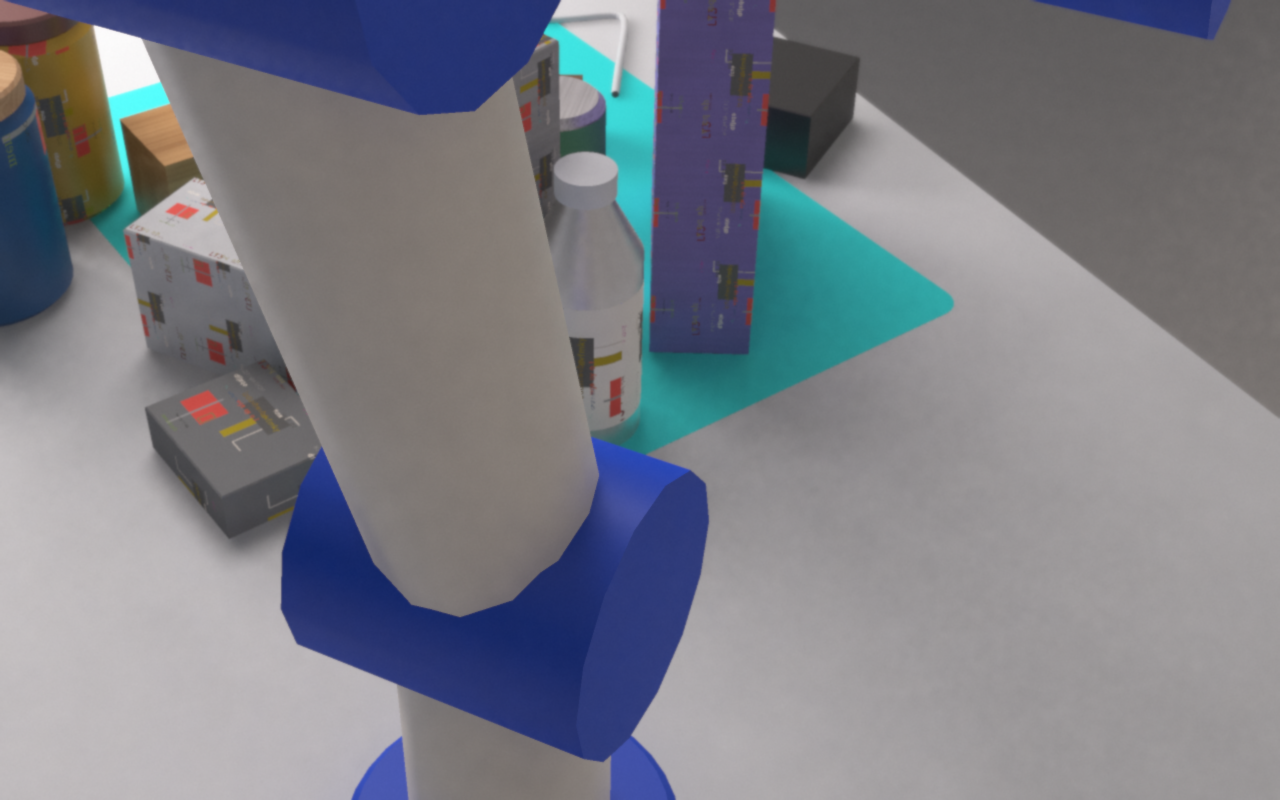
> how far the box at x=237, y=445 from the surface at x=583, y=172
No need to be exact.
8 inches.
> What depth does the camera see the bottle at x=599, y=291 at? No need to be exact.
32 inches.
> What distance separates the box at x=237, y=445 from the camera? No need to be exact.
33 inches.
> Please report the distance between the lens and the surface at x=157, y=484. No need to be exact.
34 inches.
> Compare the surface at x=430, y=492 with the surface at x=583, y=172: which one is closer to the camera?
The surface at x=430, y=492.
> Depth of the surface at x=827, y=80 from the viewer? No need to be exact.
43 inches.
> Identify whichever of the surface at x=621, y=400 and the surface at x=495, y=770 lies farther from the camera.
The surface at x=621, y=400.
> Estimate the distance from the camera to the surface at x=132, y=217. No need to be exact.
41 inches.
